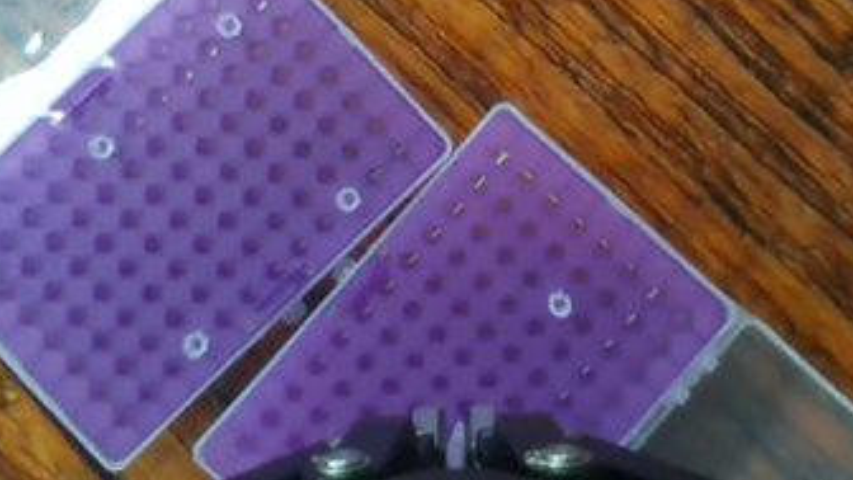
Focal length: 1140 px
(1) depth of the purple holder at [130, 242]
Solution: About 0.298 meters from the camera.
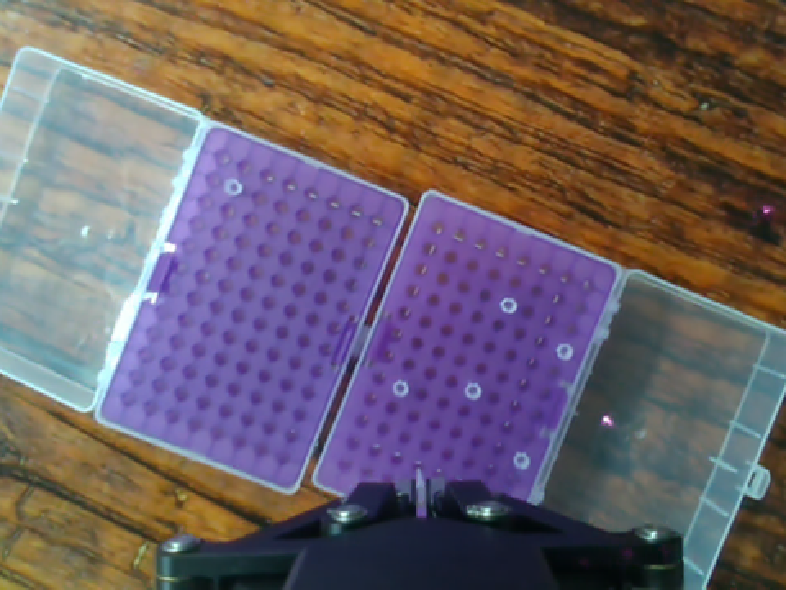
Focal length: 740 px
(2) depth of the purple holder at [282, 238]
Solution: About 0.279 meters from the camera.
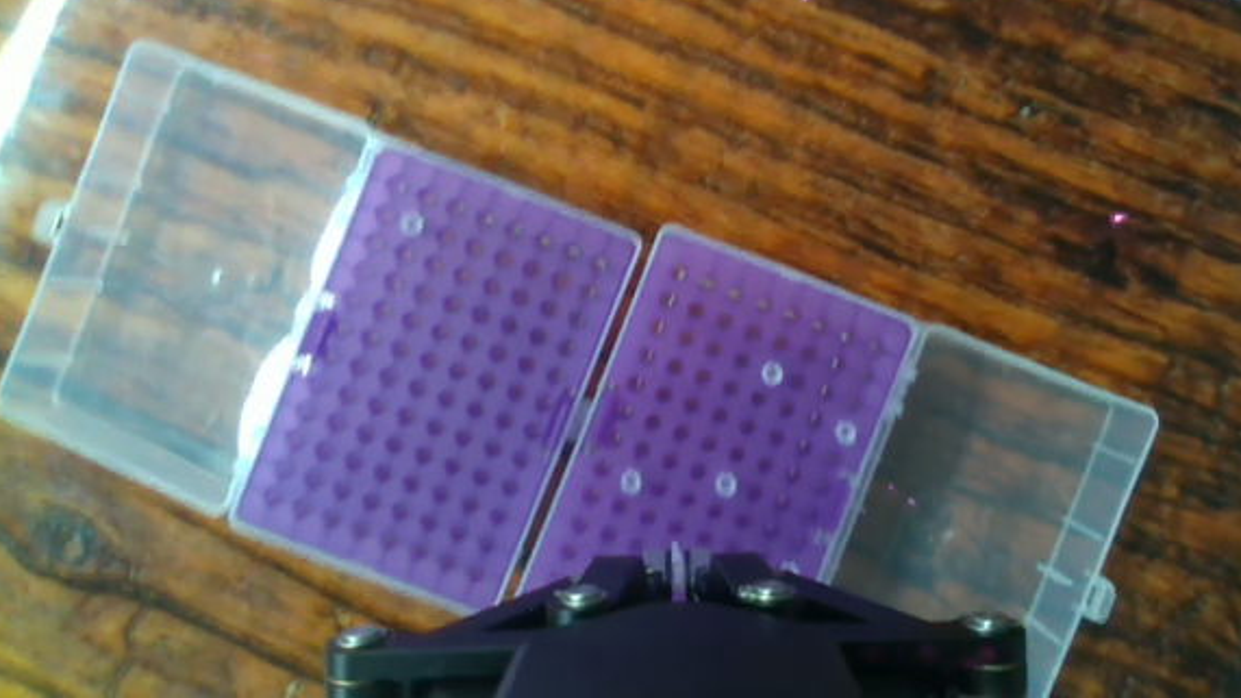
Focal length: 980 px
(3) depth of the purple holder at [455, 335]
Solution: About 0.284 meters from the camera.
